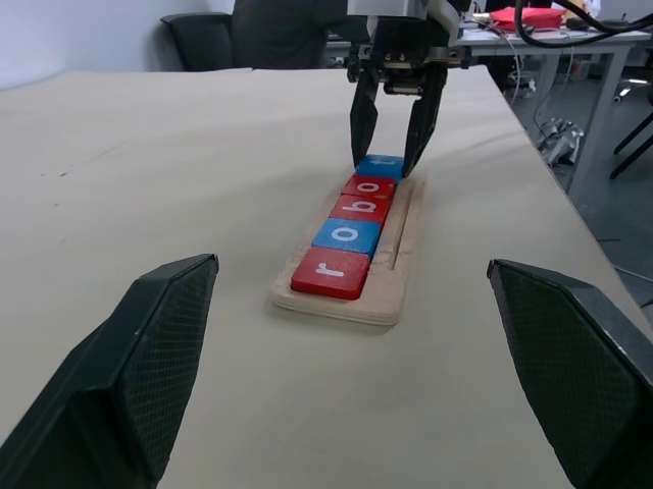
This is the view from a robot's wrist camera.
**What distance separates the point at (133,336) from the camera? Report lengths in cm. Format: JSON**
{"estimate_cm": 6.2}

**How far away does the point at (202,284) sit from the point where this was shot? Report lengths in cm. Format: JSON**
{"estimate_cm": 9.3}

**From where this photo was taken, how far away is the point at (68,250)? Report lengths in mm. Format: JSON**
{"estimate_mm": 240}

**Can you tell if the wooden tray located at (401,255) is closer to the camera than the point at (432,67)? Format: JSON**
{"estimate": true}

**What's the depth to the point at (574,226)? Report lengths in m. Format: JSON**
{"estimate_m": 0.247}

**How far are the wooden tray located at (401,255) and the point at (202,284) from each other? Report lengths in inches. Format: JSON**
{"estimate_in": 5.4}

